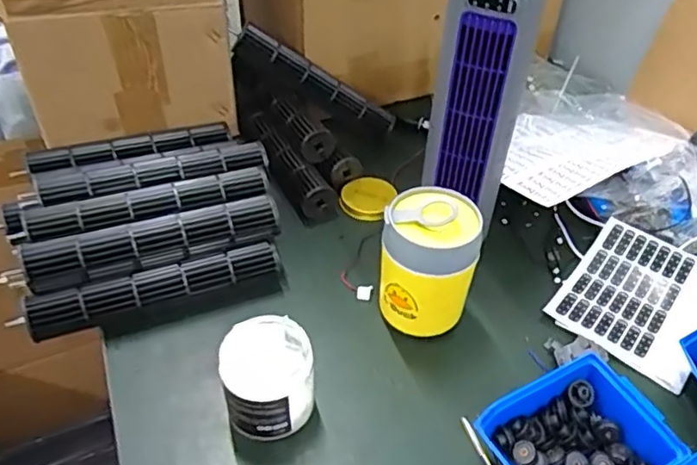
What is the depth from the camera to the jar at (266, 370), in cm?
51.2
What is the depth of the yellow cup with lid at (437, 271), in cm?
59.5
